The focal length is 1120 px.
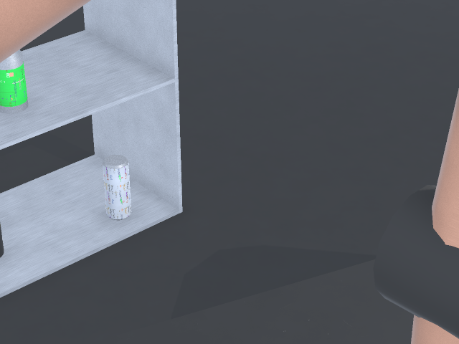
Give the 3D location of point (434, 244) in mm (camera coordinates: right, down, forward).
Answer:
(151, 54, 823)

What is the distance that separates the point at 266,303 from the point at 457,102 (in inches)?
16.03

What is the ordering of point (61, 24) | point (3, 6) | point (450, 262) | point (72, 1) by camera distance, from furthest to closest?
1. point (61, 24)
2. point (450, 262)
3. point (72, 1)
4. point (3, 6)

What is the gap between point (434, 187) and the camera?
868 mm

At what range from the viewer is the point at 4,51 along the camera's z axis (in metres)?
0.427

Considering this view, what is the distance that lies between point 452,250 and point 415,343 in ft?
0.347

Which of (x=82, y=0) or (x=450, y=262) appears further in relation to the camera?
(x=450, y=262)

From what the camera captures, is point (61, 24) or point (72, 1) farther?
point (61, 24)

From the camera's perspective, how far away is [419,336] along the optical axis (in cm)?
87.1

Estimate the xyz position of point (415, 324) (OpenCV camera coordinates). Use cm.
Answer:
(14.7, 12.0, 87.9)

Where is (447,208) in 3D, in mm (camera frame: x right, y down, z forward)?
(159, 27, 814)

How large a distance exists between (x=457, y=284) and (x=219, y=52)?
229.8cm

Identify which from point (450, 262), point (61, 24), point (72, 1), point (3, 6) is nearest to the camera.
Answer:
point (3, 6)

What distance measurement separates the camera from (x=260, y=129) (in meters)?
2.693

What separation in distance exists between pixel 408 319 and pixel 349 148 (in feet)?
4.961

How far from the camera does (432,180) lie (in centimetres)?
249.1

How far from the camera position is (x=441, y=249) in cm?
81.9

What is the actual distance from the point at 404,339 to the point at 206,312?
20.0cm

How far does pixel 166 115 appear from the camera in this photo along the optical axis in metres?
2.286

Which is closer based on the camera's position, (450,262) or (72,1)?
(72,1)

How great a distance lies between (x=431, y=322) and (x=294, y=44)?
230.2 centimetres

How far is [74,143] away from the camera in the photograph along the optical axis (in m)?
2.638

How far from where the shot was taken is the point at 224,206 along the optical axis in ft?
7.896
